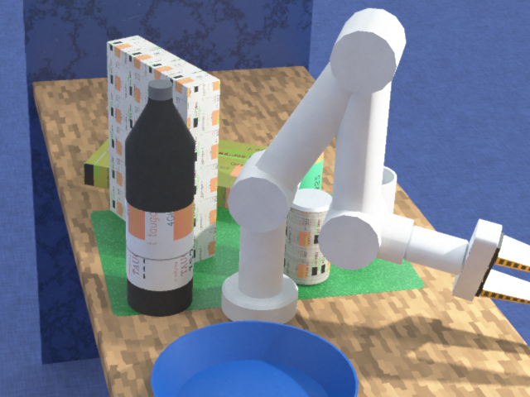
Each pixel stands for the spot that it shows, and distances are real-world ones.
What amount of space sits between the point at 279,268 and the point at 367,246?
135 millimetres

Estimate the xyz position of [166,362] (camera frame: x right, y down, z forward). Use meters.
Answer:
(-0.116, 0.195, 1.407)

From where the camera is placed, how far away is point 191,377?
1435mm

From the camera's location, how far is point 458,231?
3157 millimetres

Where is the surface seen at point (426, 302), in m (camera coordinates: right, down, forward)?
(0.221, 0.142, 1.617)

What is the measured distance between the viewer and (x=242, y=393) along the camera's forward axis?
1.412 meters

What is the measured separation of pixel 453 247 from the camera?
1.463 m

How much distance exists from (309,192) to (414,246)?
212mm

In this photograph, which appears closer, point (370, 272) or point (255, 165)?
point (255, 165)

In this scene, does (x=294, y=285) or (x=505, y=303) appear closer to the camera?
(x=294, y=285)

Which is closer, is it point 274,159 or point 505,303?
point 274,159

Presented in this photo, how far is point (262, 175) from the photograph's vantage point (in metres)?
1.452

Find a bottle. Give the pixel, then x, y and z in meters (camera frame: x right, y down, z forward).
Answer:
(160, 207), at (-0.131, 0.011, 1.481)

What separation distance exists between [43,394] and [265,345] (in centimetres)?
110.7

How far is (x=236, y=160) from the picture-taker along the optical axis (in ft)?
6.223

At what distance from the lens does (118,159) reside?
1.747 meters

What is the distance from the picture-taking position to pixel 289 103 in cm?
220.9

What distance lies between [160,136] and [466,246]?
0.401m
